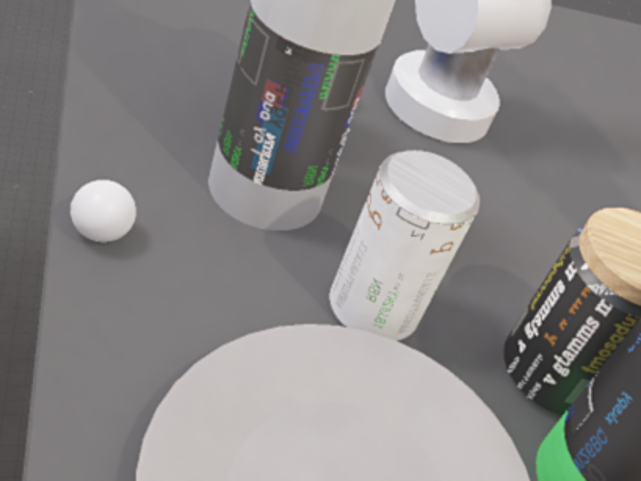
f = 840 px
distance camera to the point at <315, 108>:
21.6 in
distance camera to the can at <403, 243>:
19.9 in
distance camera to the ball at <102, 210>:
21.5 in
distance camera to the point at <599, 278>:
19.4 in
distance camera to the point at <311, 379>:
20.6 in
